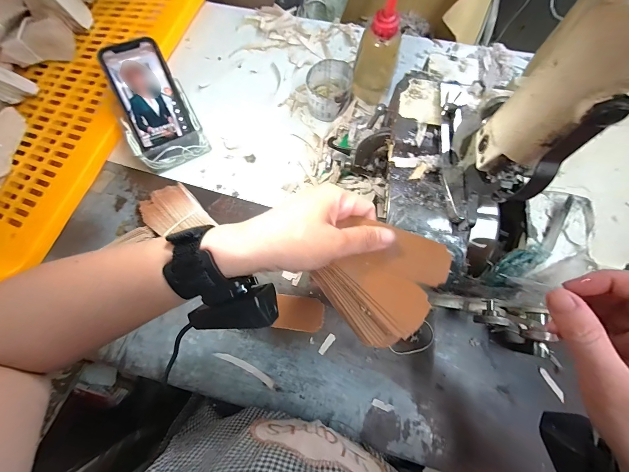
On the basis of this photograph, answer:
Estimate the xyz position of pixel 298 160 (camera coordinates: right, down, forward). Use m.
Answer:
(-0.024, -0.114, 0.420)

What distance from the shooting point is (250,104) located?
44.9cm

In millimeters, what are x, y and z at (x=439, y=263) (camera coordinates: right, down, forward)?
(106, 23, 238)

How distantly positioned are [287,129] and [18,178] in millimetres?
401

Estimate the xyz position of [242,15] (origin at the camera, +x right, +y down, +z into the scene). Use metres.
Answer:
(-0.126, -0.384, 0.485)

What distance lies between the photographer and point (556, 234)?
0.816 feet

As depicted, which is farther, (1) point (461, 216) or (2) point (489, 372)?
(2) point (489, 372)

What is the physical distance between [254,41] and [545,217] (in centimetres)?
50.5

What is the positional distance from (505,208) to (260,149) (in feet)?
1.09

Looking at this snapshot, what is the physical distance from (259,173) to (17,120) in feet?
1.23

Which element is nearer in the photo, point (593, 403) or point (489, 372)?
point (593, 403)

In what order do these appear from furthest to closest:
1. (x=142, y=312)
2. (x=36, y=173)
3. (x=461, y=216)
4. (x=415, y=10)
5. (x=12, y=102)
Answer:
(x=415, y=10) → (x=12, y=102) → (x=36, y=173) → (x=461, y=216) → (x=142, y=312)

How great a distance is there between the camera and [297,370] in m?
0.35

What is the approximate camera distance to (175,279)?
7.52 inches

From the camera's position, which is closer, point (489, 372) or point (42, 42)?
point (489, 372)

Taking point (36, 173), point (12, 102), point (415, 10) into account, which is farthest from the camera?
point (415, 10)

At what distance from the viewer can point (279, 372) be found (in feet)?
1.15

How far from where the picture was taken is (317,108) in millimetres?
417

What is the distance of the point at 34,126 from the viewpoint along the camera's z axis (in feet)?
1.43

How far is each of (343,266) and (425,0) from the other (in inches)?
45.80

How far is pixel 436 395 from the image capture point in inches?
13.49

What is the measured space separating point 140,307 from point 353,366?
25.7 cm

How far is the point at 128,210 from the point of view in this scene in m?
0.39
